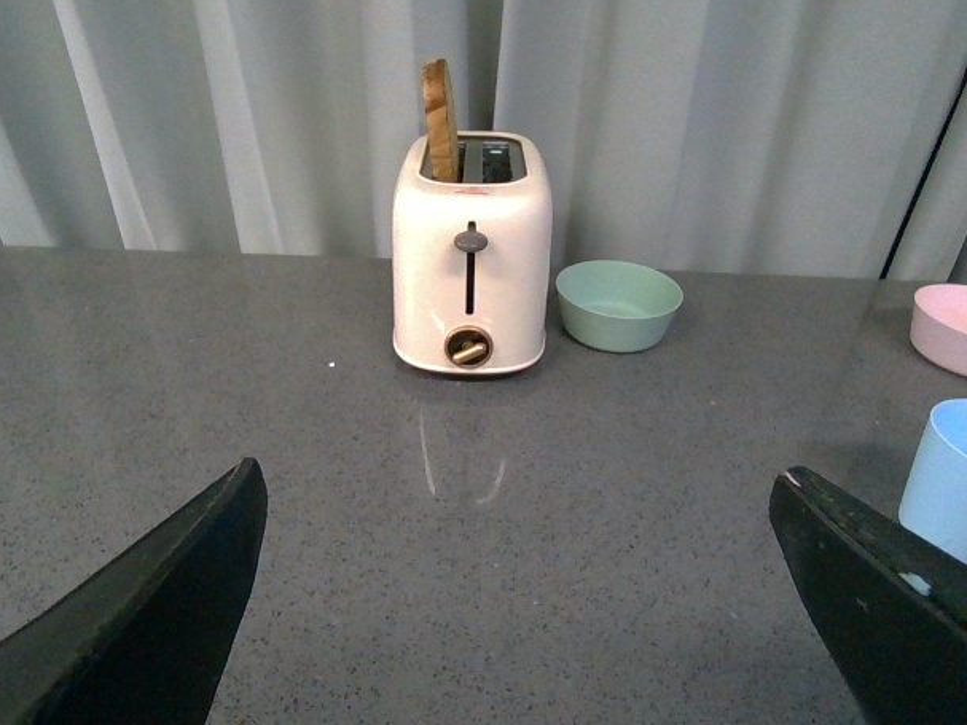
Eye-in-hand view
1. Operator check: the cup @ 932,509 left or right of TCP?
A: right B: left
A: right
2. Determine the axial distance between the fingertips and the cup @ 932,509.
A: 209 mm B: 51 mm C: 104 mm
A: 209 mm
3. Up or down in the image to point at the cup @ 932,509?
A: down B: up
A: down
